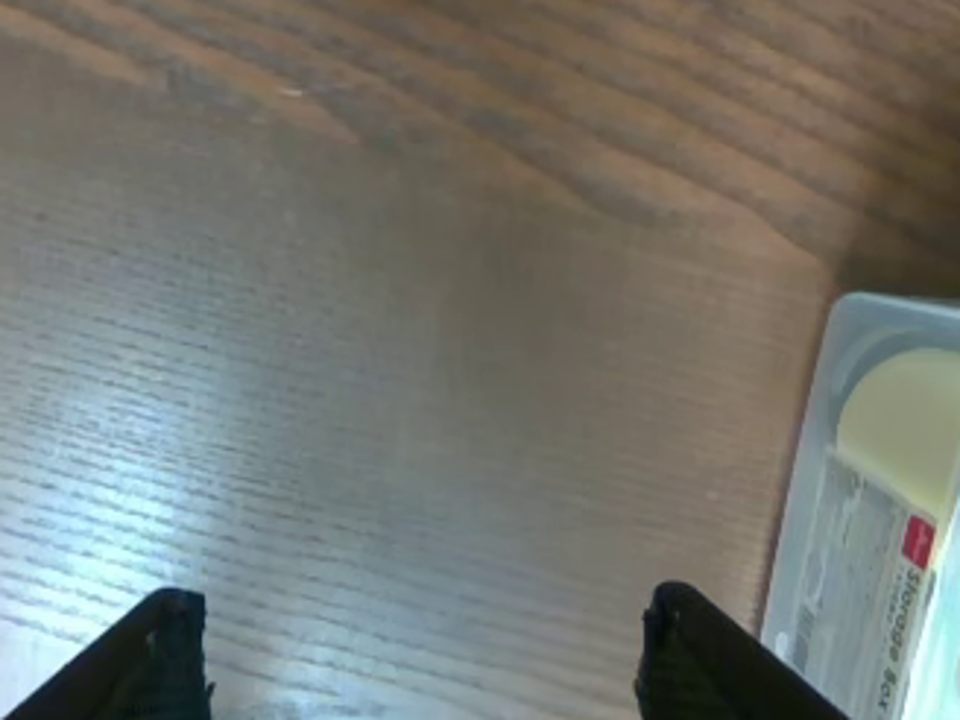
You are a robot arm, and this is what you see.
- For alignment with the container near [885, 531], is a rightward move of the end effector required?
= yep
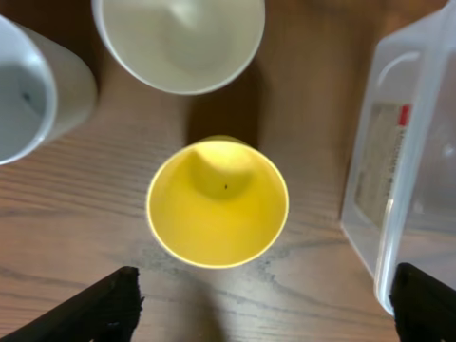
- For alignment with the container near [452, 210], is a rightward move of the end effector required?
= yep
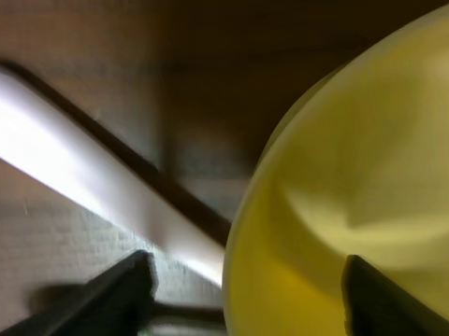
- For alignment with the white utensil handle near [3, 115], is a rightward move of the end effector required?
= nope
